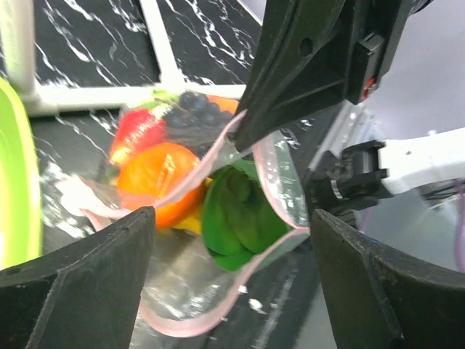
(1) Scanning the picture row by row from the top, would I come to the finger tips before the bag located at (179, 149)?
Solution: No.
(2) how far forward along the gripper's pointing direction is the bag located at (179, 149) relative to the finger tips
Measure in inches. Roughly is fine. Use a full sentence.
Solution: Looking down the gripper's axis, the fingertips are behind the bag located at (179, 149) by 5 inches.
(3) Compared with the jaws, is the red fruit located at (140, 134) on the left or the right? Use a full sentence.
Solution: The lateral correction needed for the red fruit located at (140, 134) is to the left.
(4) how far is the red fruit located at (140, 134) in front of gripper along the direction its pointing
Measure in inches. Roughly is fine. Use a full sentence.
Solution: The forward distance from the fingertips along the gripper's pointing direction to the red fruit located at (140, 134) is 6 inches.
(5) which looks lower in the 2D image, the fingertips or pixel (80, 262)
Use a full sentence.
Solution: In the 2D image, pixel (80, 262) appears lower than the fingertips.
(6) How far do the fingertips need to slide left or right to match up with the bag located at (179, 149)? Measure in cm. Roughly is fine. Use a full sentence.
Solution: The lateral offset of the bag located at (179, 149) from the gripper fingertips is 5 centimetres to the left.
